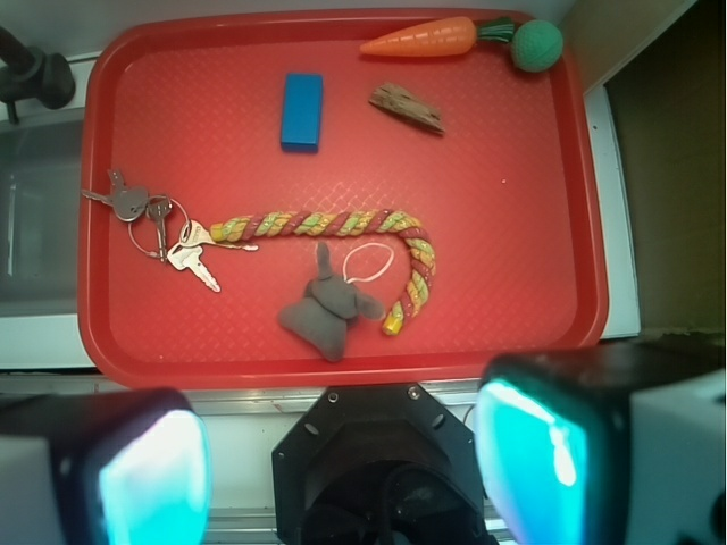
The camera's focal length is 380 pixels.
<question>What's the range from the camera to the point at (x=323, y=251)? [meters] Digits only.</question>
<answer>0.279</answer>
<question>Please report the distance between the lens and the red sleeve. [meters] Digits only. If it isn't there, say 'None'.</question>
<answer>None</answer>
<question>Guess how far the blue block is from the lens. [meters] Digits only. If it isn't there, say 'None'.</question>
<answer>0.289</answer>
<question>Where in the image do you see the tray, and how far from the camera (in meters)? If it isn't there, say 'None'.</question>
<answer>(x=125, y=329), 0.282m</answer>
